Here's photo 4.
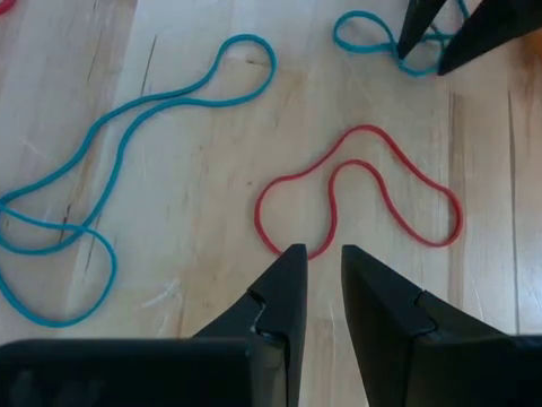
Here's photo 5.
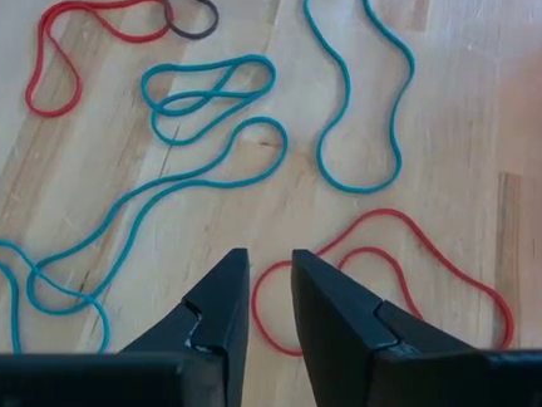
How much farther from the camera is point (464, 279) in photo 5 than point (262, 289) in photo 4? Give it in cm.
11.9
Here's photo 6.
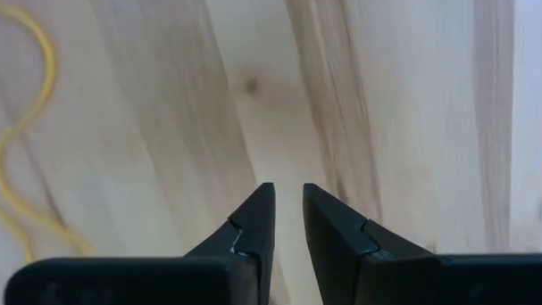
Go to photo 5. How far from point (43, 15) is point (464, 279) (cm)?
27.7
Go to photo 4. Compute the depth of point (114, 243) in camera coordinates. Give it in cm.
16.1
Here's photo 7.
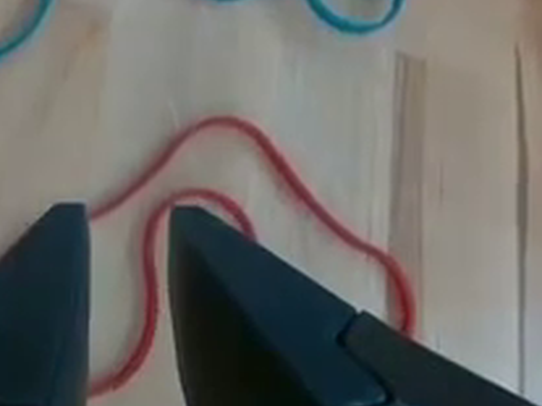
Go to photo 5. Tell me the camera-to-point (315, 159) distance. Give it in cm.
21.2
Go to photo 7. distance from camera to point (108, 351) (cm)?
20.6
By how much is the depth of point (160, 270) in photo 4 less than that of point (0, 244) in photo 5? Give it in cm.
2.8
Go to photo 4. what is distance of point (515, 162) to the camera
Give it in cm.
21.1
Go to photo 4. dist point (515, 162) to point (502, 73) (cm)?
5.9
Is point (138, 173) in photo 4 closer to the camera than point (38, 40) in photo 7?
Yes.
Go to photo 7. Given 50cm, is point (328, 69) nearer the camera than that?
Yes.
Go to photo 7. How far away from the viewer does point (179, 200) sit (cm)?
22.2
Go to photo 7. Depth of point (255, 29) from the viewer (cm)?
24.2
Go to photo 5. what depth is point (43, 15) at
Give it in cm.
23.9
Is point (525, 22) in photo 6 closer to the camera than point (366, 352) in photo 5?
No.
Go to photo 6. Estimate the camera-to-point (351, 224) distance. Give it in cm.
7.4
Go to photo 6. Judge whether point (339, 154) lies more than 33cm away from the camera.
No.
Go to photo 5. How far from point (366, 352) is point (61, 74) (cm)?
23.1
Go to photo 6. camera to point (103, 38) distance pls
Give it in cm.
11.5
